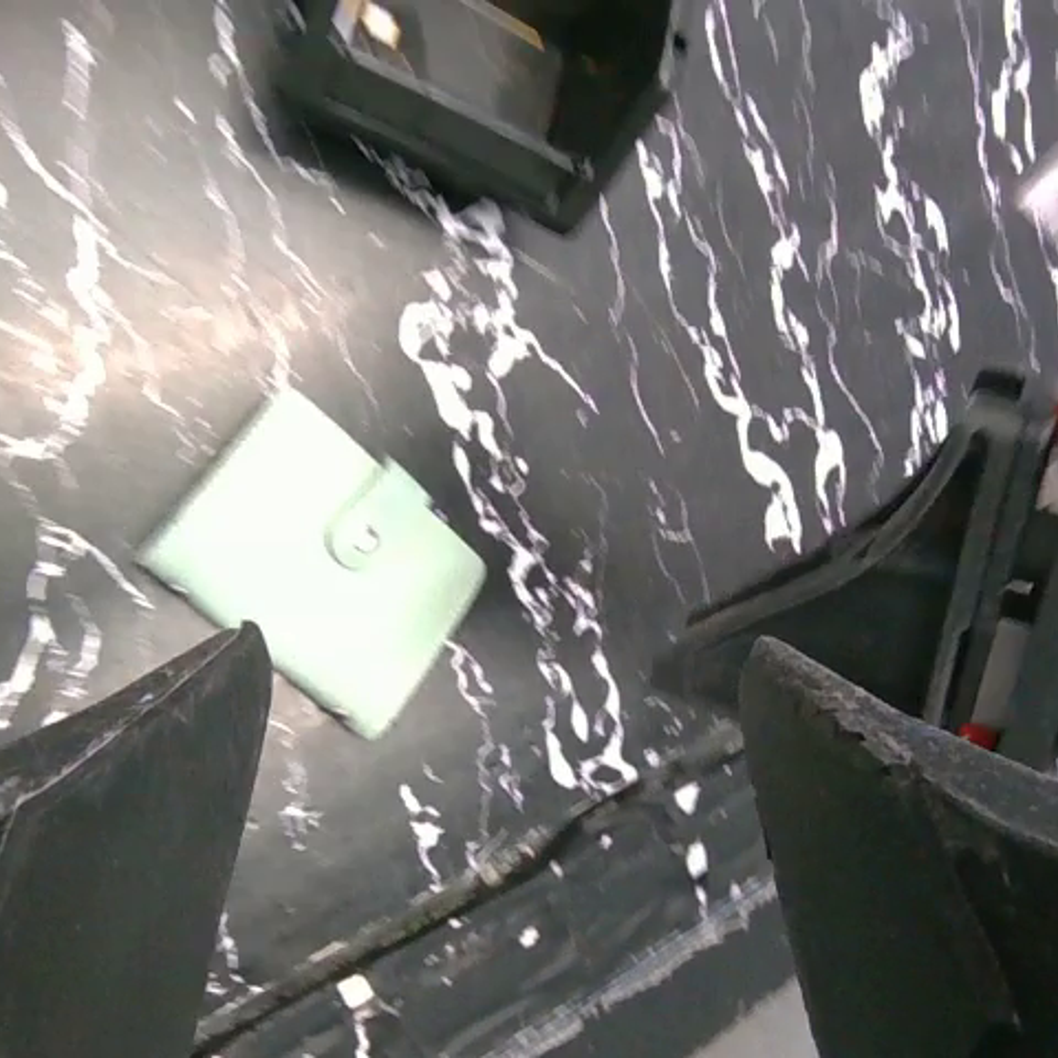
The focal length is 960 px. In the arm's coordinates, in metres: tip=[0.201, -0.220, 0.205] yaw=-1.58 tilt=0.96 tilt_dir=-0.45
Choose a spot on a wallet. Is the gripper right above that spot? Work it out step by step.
Wallet: at (305, 545)
Going straight down, the gripper lands at: (193, 566)
Offset right in the image ≈ 0.038 m
Offset up in the image ≈ 0.006 m
Image right, in the arm's axes = (cos(yaw), sin(yaw)) = (cos(-1.58), sin(-1.58)) = (-0.009, -1.000)
Image up, in the arm's axes = (-sin(yaw), cos(yaw)) = (1.000, -0.009)
Move = offset right × image right + offset up × image up = 0.038 × (-0.009, -1.000) + 0.006 × (1.000, -0.009) = (0.006, -0.038) m
Target = tip + move = (0.201, -0.220) + (0.006, -0.038) = (0.207, -0.258) m
Length of the move = √(0.006² + (-0.038)²) = 0.038 m
Lined up (within 0.02 m)? 0.038 ≥ 0.02, so no
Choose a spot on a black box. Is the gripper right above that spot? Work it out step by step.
Black box: at (512, 89)
Going straight down, the gripper lands at: (193, 566)
Offset right in the image ≈ 0.122 m
Offset up in the image ≈ 0.183 m
Image right, in the arm's axes = (cos(yaw), sin(yaw)) = (cos(-1.58), sin(-1.58)) = (-0.009, -1.000)
Image up, in the arm's axes = (-sin(yaw), cos(yaw)) = (1.000, -0.009)
Move = offset right × image right + offset up × image up = 0.122 × (-0.009, -1.000) + 0.183 × (1.000, -0.009) = (0.182, -0.124) m
Target = tip + move = (0.201, -0.220) + (0.182, -0.124) = (0.383, -0.344) m
Length of the move = √(0.182² + (-0.124)²) = 0.220 m
Lined up (within 0.02 m)? 0.220 ≥ 0.02, so no
